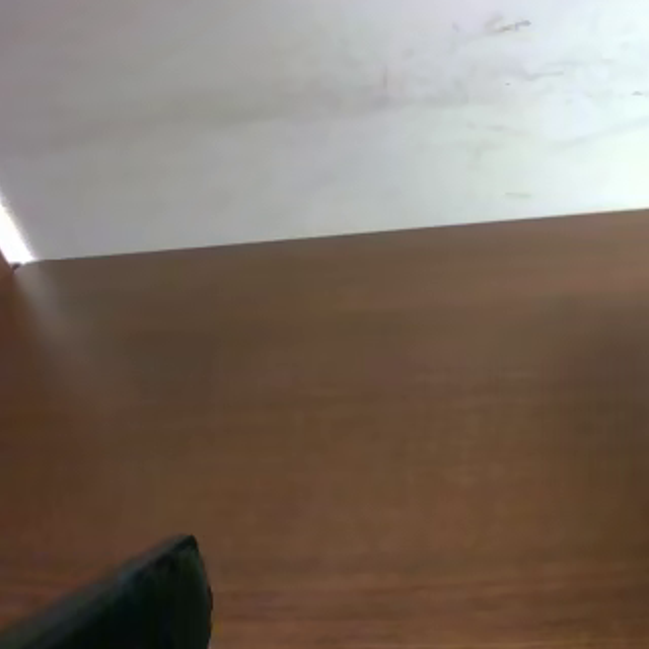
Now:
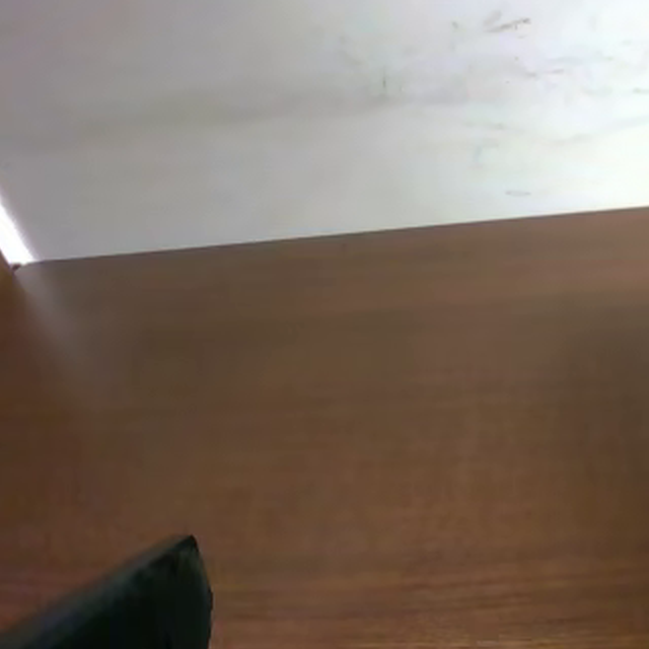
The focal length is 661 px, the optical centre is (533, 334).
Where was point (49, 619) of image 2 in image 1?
on the gripper
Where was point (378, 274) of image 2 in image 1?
[378, 275]
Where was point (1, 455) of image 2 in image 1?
[0, 454]
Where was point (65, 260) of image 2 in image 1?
[66, 260]
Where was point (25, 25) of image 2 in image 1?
[26, 25]
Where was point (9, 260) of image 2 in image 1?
[8, 260]
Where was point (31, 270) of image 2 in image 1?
[30, 270]
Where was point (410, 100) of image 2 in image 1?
[411, 101]
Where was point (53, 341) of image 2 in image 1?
[53, 341]
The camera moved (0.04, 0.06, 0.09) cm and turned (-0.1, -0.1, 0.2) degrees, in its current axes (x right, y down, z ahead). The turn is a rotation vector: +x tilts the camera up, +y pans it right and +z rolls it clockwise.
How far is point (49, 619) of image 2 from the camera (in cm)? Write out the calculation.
Match in image 1: it moves with the camera, so can't triangulate
Estimated depth ≈ 6.8 cm
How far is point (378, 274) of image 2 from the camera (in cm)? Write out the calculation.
Match in image 1: (378, 275)
Lens distortion: small
Corrected for the turn = (378, 275) rotated by (0.1, 0.1, -0.2) degrees = (379, 274)
Shift in x = 379 − 378 = 1 px, too small to triangulate
Estimated depth ≈ 56.1 cm
